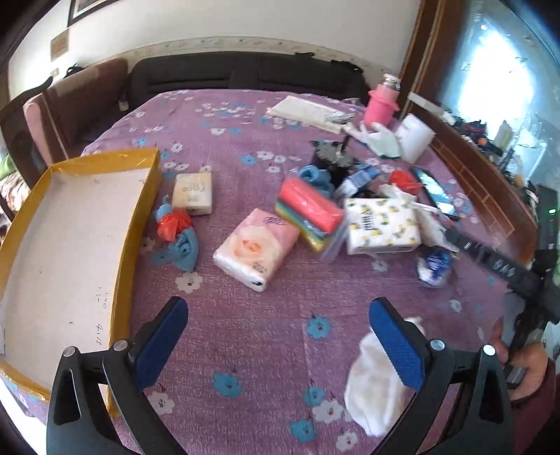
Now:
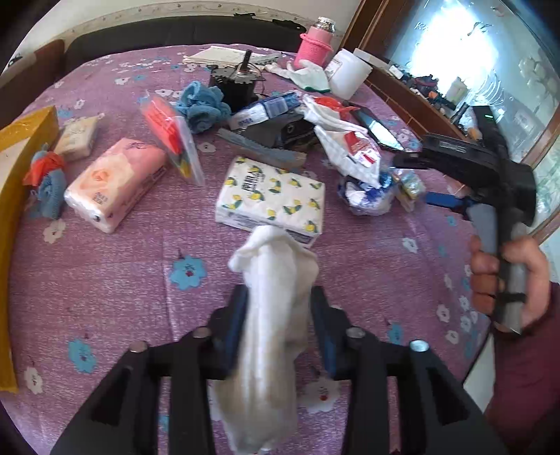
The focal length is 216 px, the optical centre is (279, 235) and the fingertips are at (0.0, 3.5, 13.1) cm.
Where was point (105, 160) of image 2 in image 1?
[248, 230]
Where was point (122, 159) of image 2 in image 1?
[267, 233]
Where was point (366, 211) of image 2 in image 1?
[431, 285]
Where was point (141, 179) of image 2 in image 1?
[285, 254]
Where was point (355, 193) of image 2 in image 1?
[425, 270]
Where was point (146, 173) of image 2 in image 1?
[289, 249]
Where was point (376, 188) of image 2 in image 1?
[439, 268]
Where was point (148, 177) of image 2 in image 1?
[288, 251]
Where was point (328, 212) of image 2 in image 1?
[405, 283]
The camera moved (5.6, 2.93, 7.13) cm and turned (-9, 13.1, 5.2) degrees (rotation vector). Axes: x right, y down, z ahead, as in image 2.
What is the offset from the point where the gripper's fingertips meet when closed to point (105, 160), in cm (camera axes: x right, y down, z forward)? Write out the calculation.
Same point in image 1: (248, 230)
Lens distortion: too large to triangulate
Depth by eye ~ 12.0 cm
Right of the camera ~ -13.6 cm
Down from the camera ~ -5.9 cm
From the fingertips = (right, down, depth) - fingertips = (-13.6, -5.9, 12.0) - (0.0, 3.5, 13.1) = (-13.6, -9.4, -1.1) cm
Between the fingers? no
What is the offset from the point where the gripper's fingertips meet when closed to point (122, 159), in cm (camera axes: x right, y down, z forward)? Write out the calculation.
Same point in image 1: (267, 233)
Lens distortion: too large to triangulate
Depth by eye ~ 12.5 cm
Right of the camera ~ -12.0 cm
Down from the camera ~ -5.8 cm
From the fingertips = (right, down, depth) - fingertips = (-12.0, -5.8, 12.5) - (0.0, 3.5, 13.1) = (-12.0, -9.3, -0.6) cm
Between the fingers? no
